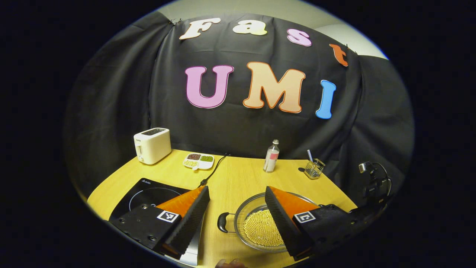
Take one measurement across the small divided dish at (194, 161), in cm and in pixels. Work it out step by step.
Real size ≈ 15.7 cm
Opposite edges: (183, 160), (214, 161)
Apparent size = √((214 − 183)² + (161 − 160)²) = 31 px
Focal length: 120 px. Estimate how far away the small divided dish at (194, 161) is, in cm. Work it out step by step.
Distance from the camera = focal length × real size / apparent size = 120 × 15.7 / 31 = 60.8 cm
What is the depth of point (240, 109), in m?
0.65
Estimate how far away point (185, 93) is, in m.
0.64
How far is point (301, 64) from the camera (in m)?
0.51
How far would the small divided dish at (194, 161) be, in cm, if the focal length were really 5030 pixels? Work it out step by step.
Distance from the camera = focal length × real size / apparent size = 5030 × 15.7 / 31 = 2547.5 cm
